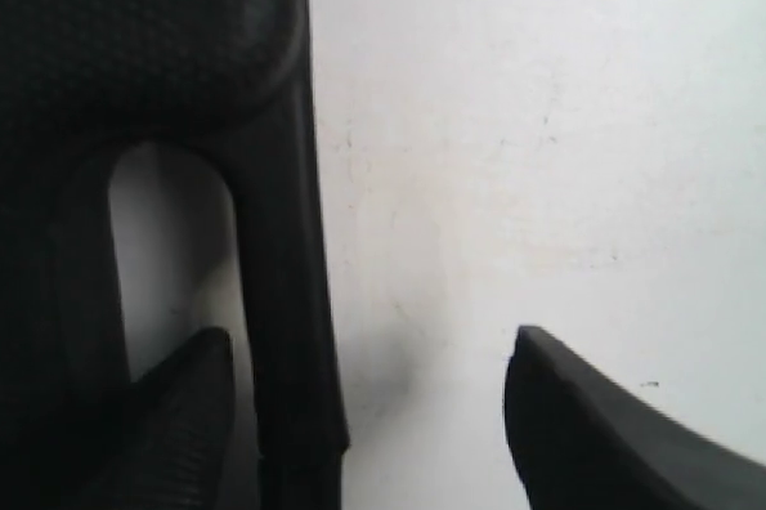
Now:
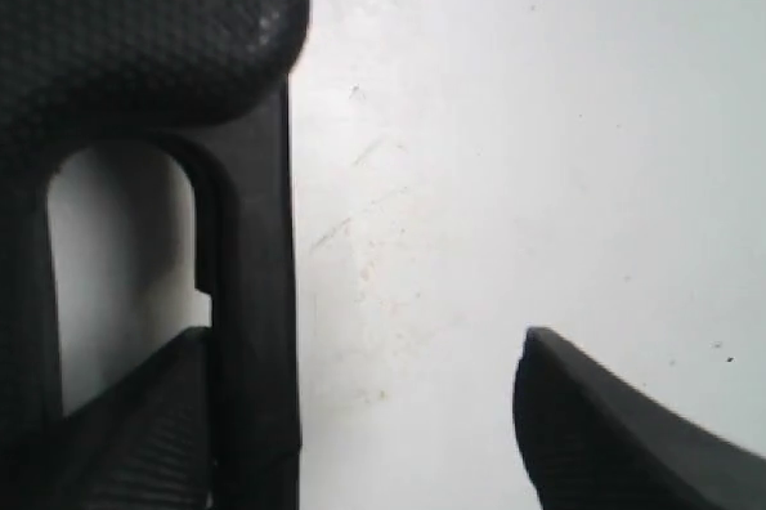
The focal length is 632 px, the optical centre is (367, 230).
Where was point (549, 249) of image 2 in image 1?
out of view
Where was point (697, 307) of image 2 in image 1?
out of view
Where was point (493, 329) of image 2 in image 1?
out of view
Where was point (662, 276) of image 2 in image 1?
out of view
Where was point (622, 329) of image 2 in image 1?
out of view
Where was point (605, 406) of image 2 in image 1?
on the gripper
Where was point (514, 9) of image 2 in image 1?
out of view
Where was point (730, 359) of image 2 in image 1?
out of view
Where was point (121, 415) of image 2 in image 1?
on the gripper
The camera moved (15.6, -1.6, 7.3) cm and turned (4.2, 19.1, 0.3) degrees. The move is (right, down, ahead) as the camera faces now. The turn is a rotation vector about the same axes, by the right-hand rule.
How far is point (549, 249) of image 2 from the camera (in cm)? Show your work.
Match in image 1: out of view, so can't triangulate
Depth by eye ≈ 18.0 cm
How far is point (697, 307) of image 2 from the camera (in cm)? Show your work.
Match in image 1: out of view, so can't triangulate
Depth by eye ≈ 21.3 cm
